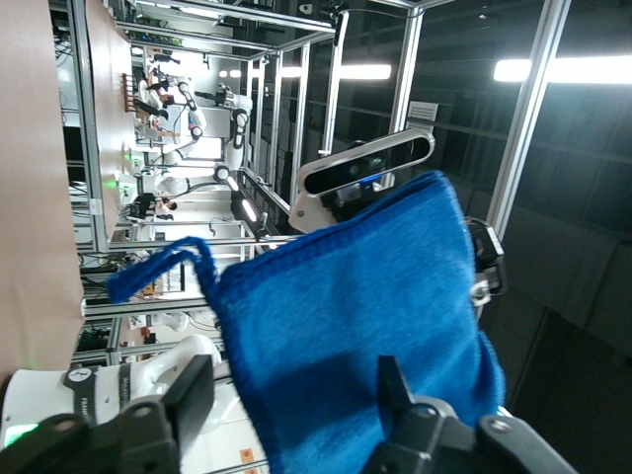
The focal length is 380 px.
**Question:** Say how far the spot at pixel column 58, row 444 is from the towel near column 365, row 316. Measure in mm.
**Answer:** 104 mm.

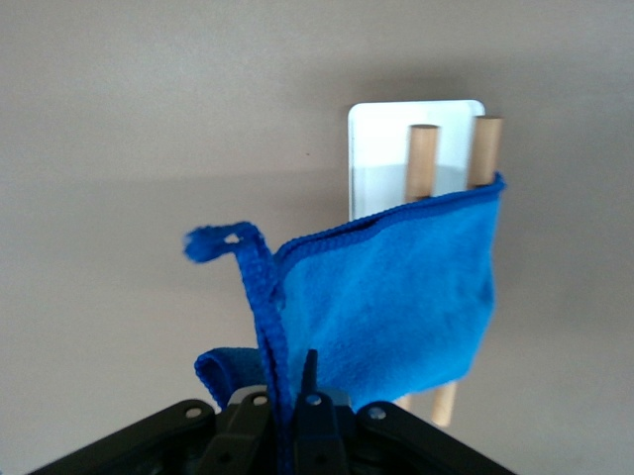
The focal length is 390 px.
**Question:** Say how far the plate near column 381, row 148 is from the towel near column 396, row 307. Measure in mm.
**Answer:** 154 mm.

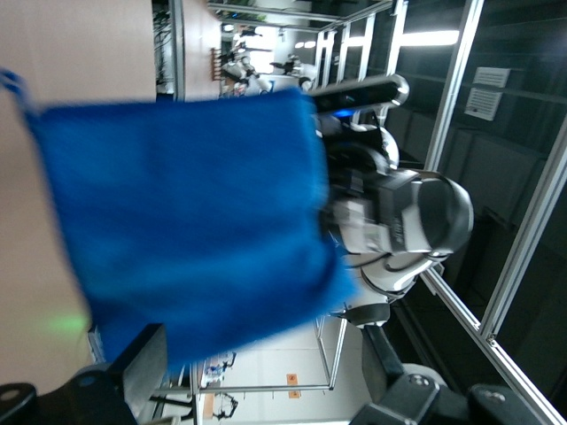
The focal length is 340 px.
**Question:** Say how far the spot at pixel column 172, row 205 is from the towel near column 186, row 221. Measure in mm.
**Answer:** 10 mm.

